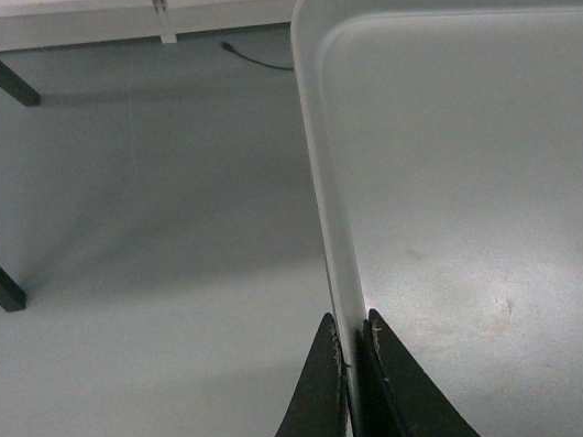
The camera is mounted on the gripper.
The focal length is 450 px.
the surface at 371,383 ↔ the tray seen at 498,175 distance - 3 inches
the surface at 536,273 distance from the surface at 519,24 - 4 inches
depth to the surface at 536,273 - 4 inches
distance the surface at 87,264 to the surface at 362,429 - 40 inches
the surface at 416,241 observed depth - 4 inches
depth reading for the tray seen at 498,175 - 5 inches
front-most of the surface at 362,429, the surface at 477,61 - the surface at 362,429
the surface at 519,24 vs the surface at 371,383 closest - the surface at 371,383
